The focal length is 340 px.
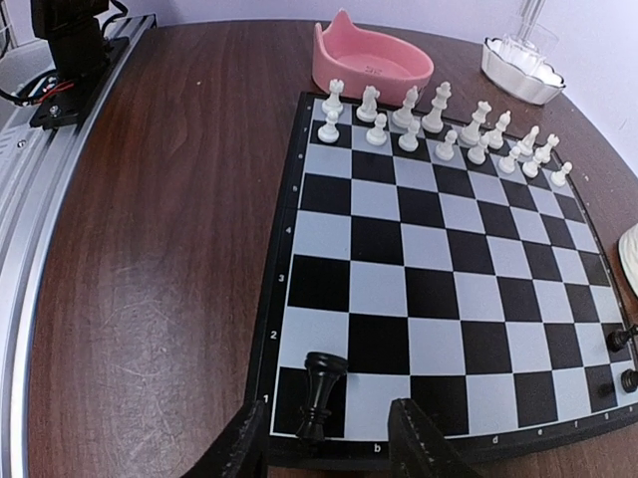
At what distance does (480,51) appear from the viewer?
0.504 m

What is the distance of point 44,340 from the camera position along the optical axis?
144 millimetres

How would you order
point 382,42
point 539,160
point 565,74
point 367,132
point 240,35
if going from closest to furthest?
point 367,132
point 539,160
point 382,42
point 240,35
point 565,74

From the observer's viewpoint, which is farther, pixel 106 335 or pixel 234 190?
pixel 234 190

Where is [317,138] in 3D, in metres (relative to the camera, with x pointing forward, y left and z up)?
(0.247, 0.005, 0.073)

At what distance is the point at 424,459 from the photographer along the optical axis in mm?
63

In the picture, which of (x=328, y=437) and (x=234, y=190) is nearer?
(x=328, y=437)

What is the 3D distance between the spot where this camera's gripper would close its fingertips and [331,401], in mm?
53

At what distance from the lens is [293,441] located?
5.07 inches

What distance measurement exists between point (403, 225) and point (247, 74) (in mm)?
242

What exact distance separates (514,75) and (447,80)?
0.103 metres

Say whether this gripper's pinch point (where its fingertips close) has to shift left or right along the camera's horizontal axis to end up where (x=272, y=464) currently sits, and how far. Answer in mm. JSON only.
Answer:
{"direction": "left", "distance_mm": 24}

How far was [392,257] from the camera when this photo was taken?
0.631ft

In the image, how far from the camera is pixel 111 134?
0.249 metres

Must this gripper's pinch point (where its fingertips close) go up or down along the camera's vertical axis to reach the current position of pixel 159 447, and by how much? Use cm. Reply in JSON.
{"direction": "down", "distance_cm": 4.8}

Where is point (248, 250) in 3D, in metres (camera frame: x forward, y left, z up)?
(0.201, 0.045, -0.009)

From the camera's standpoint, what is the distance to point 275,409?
136 millimetres

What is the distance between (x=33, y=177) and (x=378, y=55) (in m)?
0.384

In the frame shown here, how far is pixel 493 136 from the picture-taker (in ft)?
0.896

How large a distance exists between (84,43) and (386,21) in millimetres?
496

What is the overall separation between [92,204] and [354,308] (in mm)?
195

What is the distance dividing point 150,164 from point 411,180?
0.196 metres

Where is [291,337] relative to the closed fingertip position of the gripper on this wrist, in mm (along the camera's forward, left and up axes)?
(66, 17, 6)

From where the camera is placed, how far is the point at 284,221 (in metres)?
0.199

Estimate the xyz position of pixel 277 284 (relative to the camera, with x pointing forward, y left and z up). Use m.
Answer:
(0.174, 0.024, -0.025)

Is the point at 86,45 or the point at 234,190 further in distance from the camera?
the point at 86,45

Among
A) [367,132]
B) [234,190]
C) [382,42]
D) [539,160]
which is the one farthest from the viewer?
[382,42]
